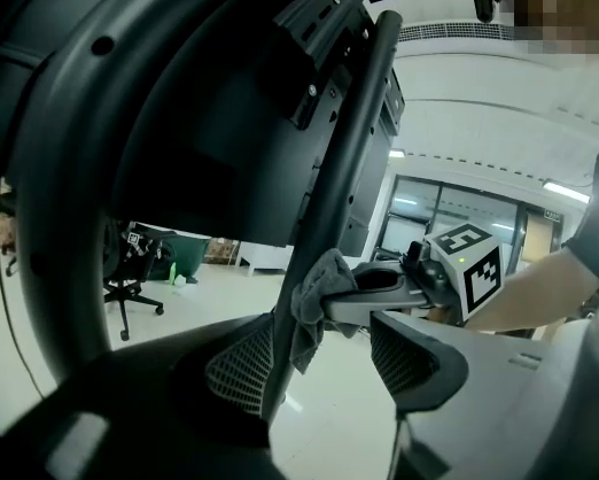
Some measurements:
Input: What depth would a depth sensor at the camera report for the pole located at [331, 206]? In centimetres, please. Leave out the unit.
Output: 18.1
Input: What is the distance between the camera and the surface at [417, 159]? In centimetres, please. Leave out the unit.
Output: 271.9
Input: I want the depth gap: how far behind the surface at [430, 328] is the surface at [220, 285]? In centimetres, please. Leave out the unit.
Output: 196.4
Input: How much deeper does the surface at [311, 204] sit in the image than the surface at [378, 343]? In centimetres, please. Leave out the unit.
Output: 11.0
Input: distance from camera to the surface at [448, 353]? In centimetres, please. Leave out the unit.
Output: 3.9
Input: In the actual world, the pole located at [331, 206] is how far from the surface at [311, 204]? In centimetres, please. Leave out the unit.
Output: 2.3
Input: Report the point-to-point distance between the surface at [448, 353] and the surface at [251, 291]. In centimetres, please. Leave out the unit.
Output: 230.8
